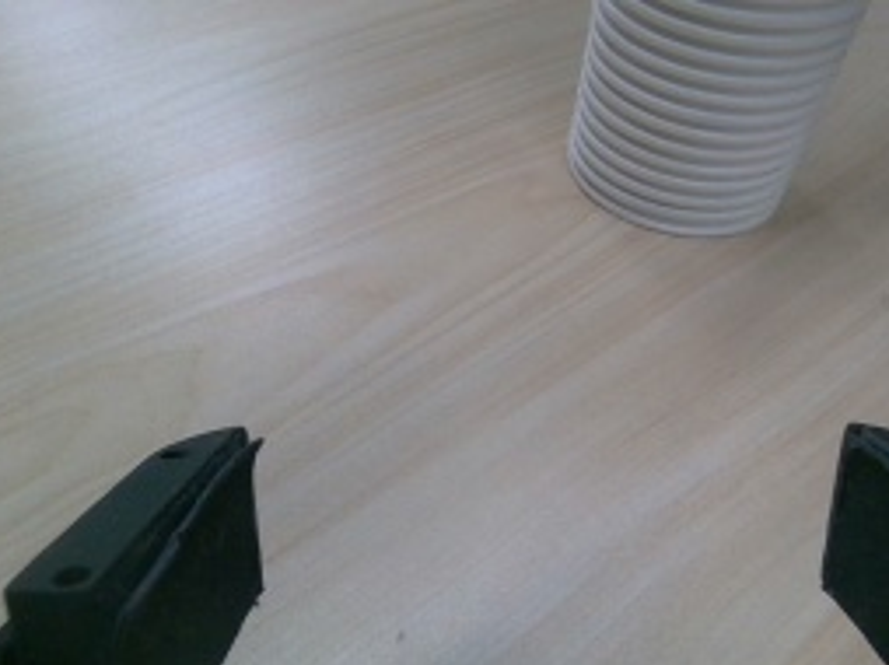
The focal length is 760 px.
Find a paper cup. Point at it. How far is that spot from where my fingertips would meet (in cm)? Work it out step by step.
Where the fingertips would meet: at (534, 471), depth ≈ 11.4 cm
Paper cup: at (708, 75), depth ≈ 19.9 cm
Ahead = object depth - fingertip depth = 19.9 - 11.4 = 8.5 cm
Right of the fingertips ≈ 5.3 cm
Down from the fingertips ≈ -9.8 cm
Total distance = √(ahead² + right² + down²) = √(8.5² + 5.3² + (-9.8)²) = 14.0 cm
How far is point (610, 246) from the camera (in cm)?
23.2
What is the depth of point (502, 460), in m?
0.181
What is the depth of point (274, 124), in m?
0.260
